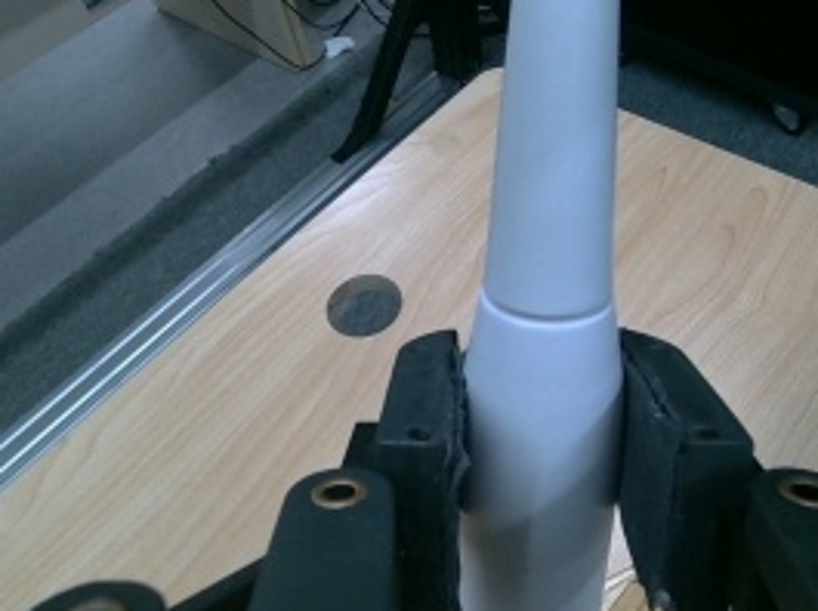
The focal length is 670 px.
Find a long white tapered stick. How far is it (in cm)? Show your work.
Pixel: (544, 347)
Endpoints: (470, 346), (619, 351)
Apparent span = √((619 - 470)² + (351 - 346)²) = 149 px
Real span ≈ 2.0 cm
Depth = focal length · real span / apparent span = 670 · 2.0 / 149 = 9.0 cm
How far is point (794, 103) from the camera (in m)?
1.219
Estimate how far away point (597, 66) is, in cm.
7.6
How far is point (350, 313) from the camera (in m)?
0.435
